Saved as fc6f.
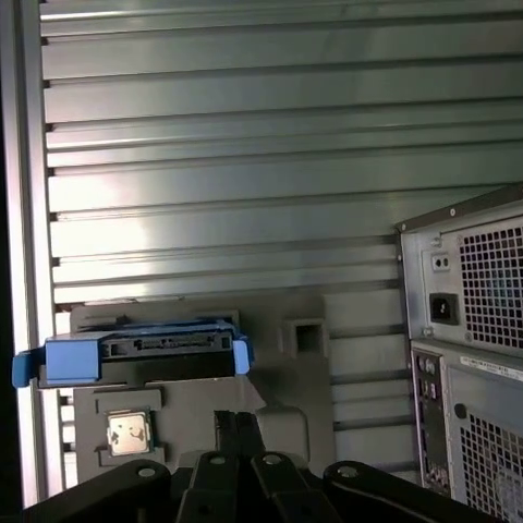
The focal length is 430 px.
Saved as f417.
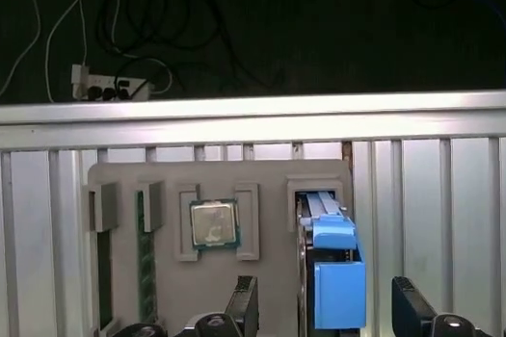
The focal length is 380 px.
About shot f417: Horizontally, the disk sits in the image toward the right.
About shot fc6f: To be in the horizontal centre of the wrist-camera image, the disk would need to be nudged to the right.
